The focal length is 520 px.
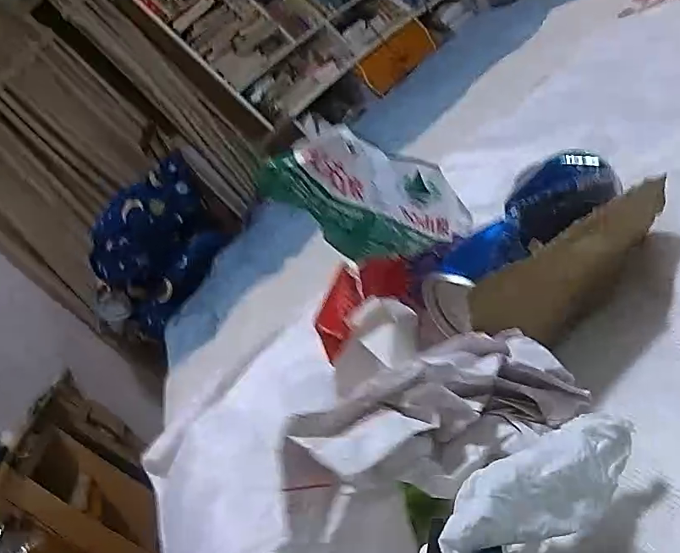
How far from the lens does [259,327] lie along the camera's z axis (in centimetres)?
65.6

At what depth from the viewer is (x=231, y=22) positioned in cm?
225.7

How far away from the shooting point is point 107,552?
1.362 m

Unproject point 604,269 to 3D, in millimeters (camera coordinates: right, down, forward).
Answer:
(103, -6, 188)

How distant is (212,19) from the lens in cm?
222.3

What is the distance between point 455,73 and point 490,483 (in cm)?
127.3

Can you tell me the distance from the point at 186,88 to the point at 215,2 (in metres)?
0.446

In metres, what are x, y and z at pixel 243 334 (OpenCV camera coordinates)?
(-0.130, 0.072, 0.687)

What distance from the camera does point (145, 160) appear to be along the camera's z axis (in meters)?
2.379

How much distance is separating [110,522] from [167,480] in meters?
1.691

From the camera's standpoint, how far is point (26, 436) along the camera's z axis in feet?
5.011

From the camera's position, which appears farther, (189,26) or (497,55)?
(189,26)

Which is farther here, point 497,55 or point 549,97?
point 497,55

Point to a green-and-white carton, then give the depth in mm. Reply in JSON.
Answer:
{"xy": [365, 198], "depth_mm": 289}

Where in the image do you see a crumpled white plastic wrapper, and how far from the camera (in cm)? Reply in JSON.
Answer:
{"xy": [543, 482], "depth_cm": 10.0}

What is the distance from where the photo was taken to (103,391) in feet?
7.931

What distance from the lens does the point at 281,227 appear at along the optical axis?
1189 millimetres

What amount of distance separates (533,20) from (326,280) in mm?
975

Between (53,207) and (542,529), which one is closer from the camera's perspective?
(542,529)
